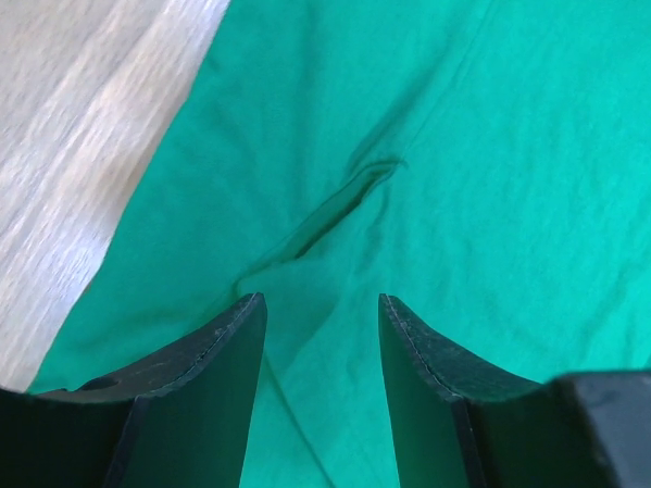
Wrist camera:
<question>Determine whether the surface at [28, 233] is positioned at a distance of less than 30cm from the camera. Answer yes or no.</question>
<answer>Yes.</answer>
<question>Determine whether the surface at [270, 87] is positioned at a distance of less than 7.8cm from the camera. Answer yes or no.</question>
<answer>No.</answer>
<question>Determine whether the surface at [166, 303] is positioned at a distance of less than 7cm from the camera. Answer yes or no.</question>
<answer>No.</answer>
